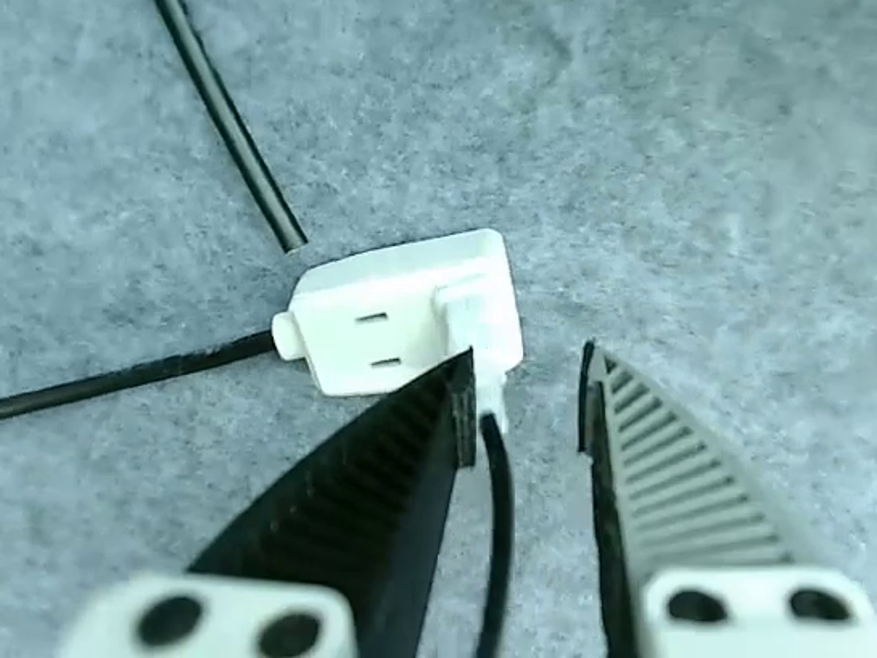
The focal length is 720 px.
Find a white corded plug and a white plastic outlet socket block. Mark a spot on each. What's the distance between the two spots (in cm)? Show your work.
White corded plug: pixel (472, 319), depth ~ 14.5 cm
White plastic outlet socket block: pixel (378, 322), depth ~ 16.0 cm
Gap in the image plane ~ 2.1 cm
Depth gap = 16.0 - 14.5 = 1.5 cm
Distance = sqrt(gap in the image plane**2 + depth gap**2) = sqrt(2.1**2 + 1.5**2) = 2.6 cm
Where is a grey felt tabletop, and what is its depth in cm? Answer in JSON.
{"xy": [774, 127], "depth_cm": 16.4}
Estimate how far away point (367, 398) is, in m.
0.186
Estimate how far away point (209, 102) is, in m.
0.154
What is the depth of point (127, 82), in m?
0.153
